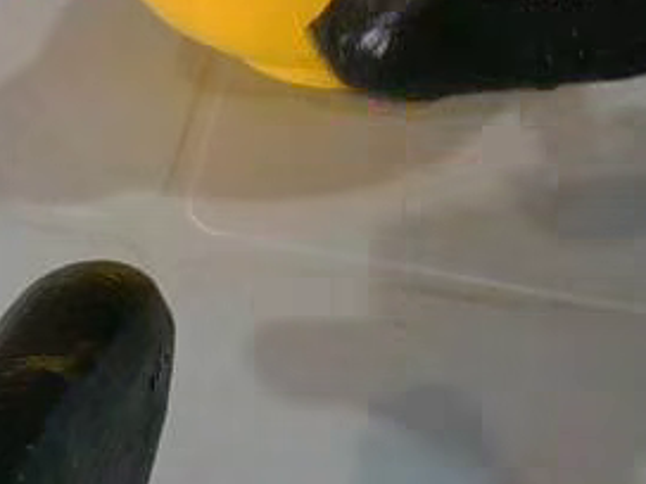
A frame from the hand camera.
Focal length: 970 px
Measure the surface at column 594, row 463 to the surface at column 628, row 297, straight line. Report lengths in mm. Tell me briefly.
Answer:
About 34 millimetres, straight-line.
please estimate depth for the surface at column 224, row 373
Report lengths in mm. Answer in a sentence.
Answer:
I'd estimate 161 millimetres.
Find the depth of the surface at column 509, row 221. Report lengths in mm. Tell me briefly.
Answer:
179 millimetres or so.
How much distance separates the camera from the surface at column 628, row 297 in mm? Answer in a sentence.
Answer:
I'd say 164 millimetres.
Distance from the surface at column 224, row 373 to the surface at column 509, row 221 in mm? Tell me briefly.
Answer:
Roughly 60 millimetres in a straight line.
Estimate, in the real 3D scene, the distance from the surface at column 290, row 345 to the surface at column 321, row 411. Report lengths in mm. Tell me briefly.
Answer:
Close to 15 millimetres.
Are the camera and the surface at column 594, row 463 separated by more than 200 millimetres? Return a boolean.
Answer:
False
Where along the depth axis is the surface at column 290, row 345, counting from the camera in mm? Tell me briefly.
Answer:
Around 164 millimetres.
